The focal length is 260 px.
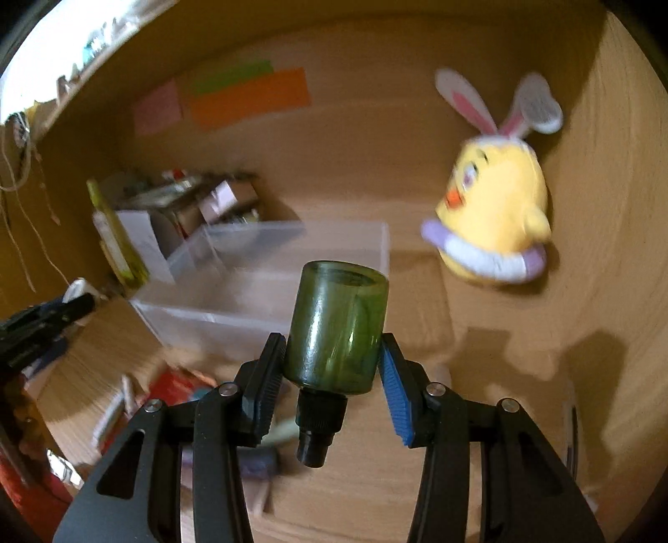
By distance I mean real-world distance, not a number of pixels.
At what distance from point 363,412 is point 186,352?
0.688ft

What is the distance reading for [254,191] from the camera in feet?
1.374

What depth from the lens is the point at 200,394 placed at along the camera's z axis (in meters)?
0.182

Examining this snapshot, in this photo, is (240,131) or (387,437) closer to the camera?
(387,437)

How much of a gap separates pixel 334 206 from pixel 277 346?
1.127 ft

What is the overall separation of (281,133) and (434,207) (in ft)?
0.874

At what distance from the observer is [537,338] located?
0.690ft

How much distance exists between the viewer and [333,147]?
1.151ft

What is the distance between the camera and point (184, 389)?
191 millimetres

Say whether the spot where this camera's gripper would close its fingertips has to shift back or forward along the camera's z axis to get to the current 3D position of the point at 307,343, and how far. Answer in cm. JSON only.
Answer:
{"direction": "back", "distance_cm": 3.2}

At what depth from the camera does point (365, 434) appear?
0.584 feet

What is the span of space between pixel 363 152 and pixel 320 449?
366 millimetres

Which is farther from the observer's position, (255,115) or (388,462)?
(255,115)

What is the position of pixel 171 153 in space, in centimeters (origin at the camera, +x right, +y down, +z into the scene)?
(-30.9, -24.5, 39.5)

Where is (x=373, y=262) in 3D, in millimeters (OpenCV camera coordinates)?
(56, -19, 318)

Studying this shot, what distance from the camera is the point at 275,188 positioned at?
41.1cm

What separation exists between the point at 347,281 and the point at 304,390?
47 millimetres

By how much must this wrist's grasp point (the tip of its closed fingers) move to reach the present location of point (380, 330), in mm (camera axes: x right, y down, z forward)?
(21, -14, -24)

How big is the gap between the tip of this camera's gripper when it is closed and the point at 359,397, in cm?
10.5

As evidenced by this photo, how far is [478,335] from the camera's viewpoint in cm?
23.3

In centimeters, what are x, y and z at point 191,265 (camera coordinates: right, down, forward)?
(-18.5, -1.7, 31.2)

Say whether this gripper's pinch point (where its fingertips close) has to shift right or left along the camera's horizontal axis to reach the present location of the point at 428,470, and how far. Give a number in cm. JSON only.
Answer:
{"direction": "right", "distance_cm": 2.2}

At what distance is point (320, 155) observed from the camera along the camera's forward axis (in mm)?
363

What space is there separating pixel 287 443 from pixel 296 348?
135mm

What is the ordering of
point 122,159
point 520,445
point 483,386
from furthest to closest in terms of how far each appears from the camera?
1. point 122,159
2. point 483,386
3. point 520,445

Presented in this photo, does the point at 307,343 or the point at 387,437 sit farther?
the point at 387,437

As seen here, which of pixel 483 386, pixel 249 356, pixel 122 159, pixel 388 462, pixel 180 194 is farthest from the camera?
pixel 122 159
